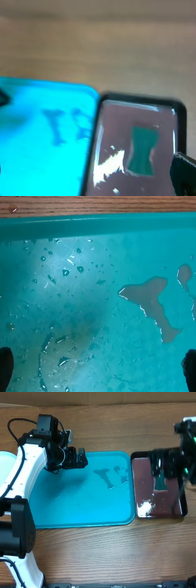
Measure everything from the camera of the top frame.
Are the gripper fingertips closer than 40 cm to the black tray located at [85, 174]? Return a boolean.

True

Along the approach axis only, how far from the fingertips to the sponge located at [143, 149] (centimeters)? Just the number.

22.1

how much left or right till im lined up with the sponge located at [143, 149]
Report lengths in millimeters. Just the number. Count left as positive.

-123

